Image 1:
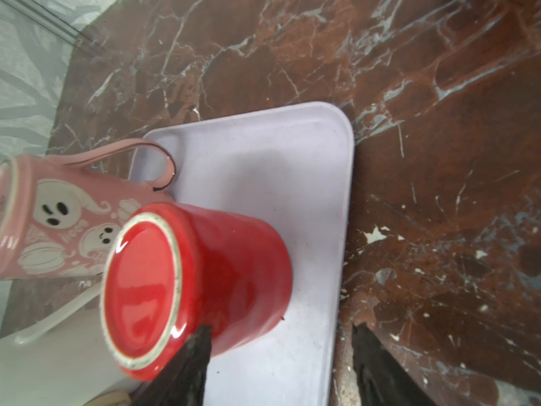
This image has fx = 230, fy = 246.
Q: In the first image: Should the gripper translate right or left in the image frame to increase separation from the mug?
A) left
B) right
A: B) right
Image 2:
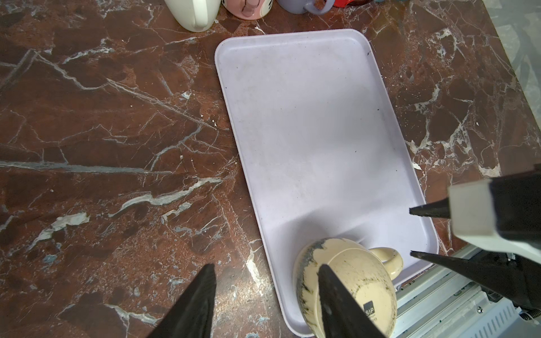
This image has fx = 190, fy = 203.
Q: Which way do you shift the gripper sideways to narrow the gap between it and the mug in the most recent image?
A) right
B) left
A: A) right
